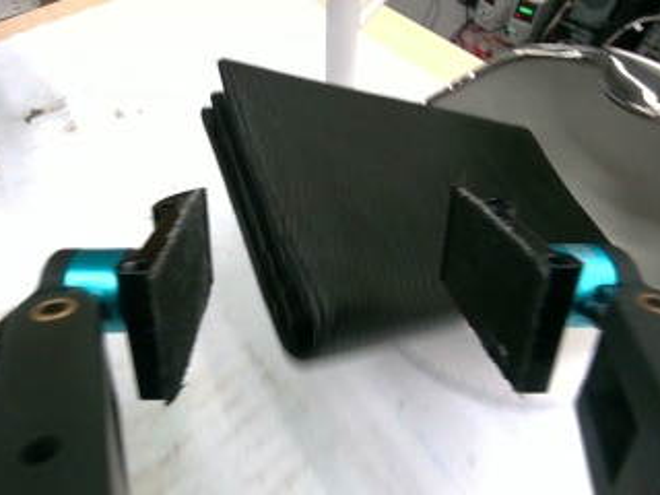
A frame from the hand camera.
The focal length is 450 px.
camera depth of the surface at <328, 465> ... 20.4 centimetres
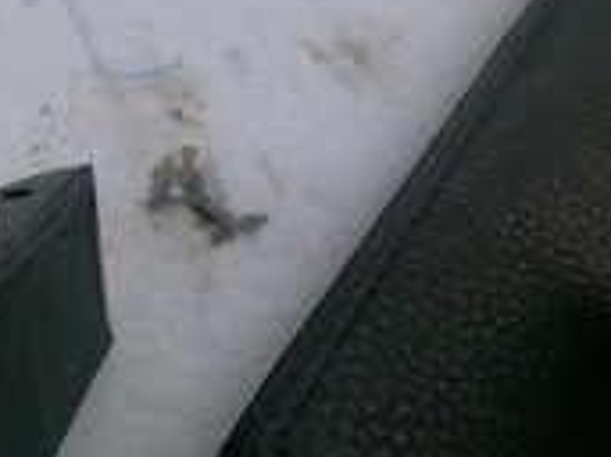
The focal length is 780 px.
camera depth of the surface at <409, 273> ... 9.5 centimetres
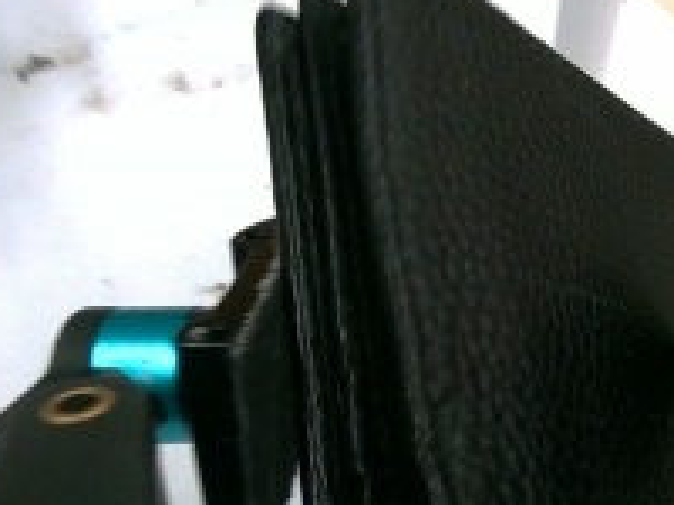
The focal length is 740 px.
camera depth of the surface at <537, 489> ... 7.9 centimetres
